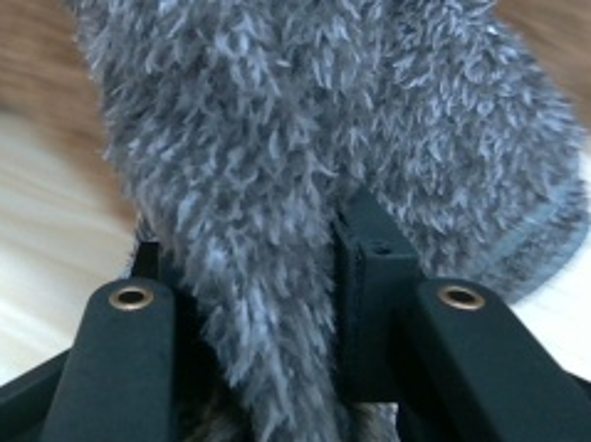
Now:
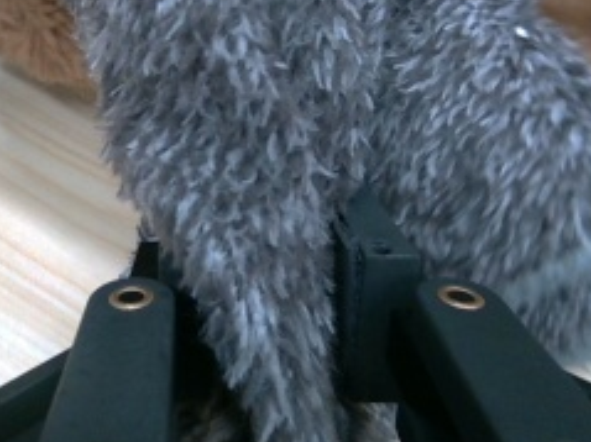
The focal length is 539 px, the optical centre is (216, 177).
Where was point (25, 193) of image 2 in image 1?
out of view
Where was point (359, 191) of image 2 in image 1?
on the gripper
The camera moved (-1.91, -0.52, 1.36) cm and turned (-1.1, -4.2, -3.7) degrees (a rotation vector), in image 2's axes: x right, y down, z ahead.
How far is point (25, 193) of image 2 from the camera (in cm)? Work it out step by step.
In image 1: out of view, so can't triangulate
Depth ~ 20.4 cm
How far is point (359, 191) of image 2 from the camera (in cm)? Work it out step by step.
In image 1: it moves with the camera, so can't triangulate
Depth ~ 9.0 cm
